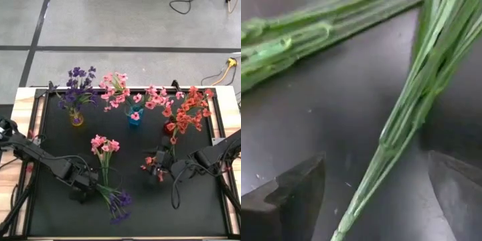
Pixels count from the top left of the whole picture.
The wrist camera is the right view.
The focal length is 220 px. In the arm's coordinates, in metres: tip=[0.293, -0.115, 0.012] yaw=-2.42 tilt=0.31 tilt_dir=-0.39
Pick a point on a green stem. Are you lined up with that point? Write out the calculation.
Green stem: pixel (375, 167)
Where the gripper would land: (381, 153)
Error right in the image ≈ -0.004 m
Error up in the image ≈ -0.009 m
Image right, in the arm's axes = (cos(yaw), sin(yaw)) = (cos(-2.42), sin(-2.42)) = (-0.751, -0.661)
Image up, in the arm's axes = (-sin(yaw), cos(yaw)) = (0.661, -0.751)
Move = error right * image right + error up * image up = -0.004 * (-0.751, -0.661) + (-0.009) * (0.661, -0.751) = (-0.003, 0.009) m
Target = tip + move = (0.293, -0.115) + (-0.003, 0.009) = (0.290, -0.106) m
Length of the move = sqrt((-0.003)^2 + 0.009^2) = 0.009 m
Lined up (within 0.02 m)? 0.009 < 0.02, so yes
